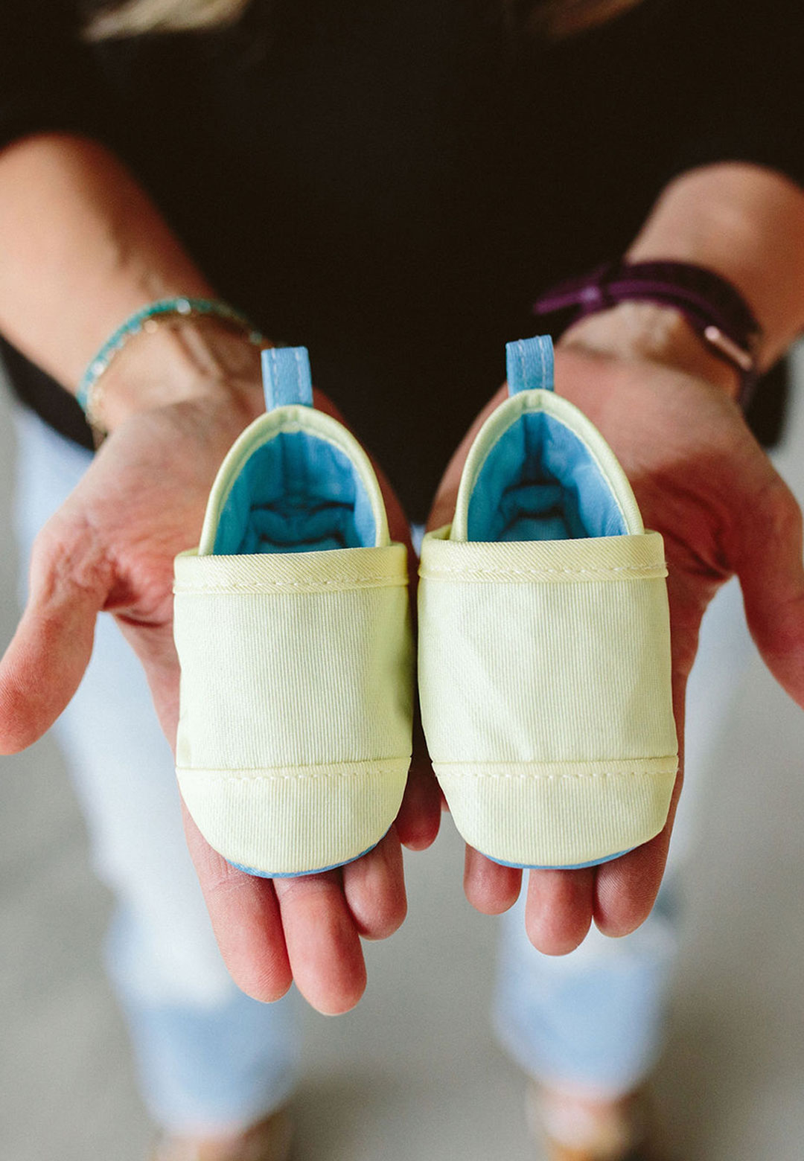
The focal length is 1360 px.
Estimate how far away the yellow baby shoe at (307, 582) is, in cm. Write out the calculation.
Edge pixels: (287, 349), (301, 876)
Actual size across the line of sight ~ 11.8 cm
Size in pixels = sqrt((301 - 287)**2 + (876 - 349)**2) = 527 px
Distance = focal length * actual size / size in pixels = 1360 * 11.8 / 527 = 30.5 cm
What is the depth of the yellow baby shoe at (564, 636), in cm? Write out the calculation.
Edge pixels: (521, 340), (558, 869)
Actual size across the line of sight ~ 11.8 cm
Size in pixels = sqrt((558 - 521)**2 + (869 - 340)**2) = 530 px
Distance = focal length * actual size / size in pixels = 1360 * 11.8 / 530 = 30.3 cm
